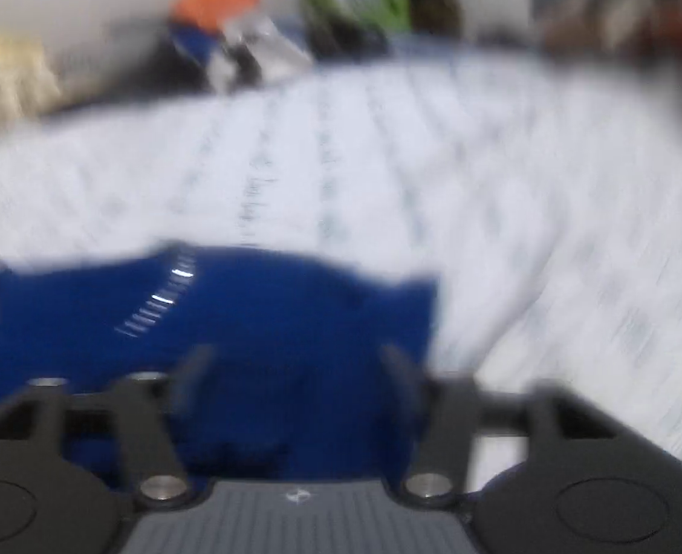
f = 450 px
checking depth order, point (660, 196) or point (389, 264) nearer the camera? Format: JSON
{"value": "point (389, 264)"}
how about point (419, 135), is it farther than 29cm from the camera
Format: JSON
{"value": true}
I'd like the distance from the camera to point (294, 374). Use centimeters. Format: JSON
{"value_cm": 18.1}
